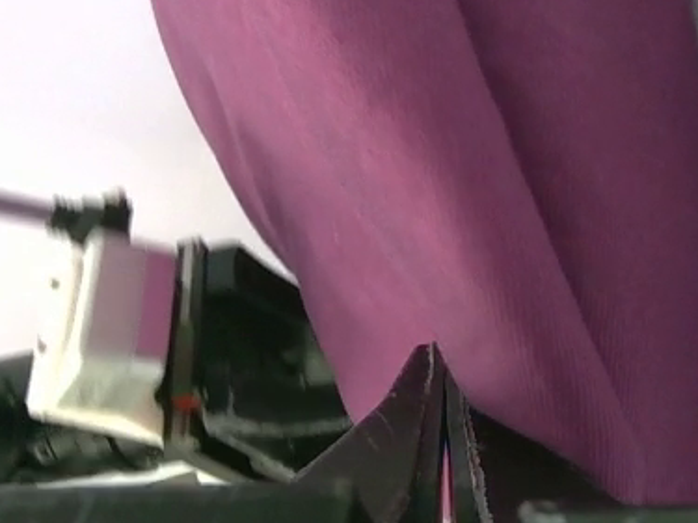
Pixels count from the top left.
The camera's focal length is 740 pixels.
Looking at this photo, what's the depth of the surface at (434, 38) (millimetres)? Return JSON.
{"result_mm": 97}
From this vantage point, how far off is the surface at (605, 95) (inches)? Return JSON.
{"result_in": 4.0}
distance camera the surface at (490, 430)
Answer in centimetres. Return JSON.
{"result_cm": 9.5}
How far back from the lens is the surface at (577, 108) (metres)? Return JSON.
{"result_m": 0.102}
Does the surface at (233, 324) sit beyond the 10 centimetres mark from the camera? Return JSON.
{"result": true}
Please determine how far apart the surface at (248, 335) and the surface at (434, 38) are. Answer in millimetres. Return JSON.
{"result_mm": 206}
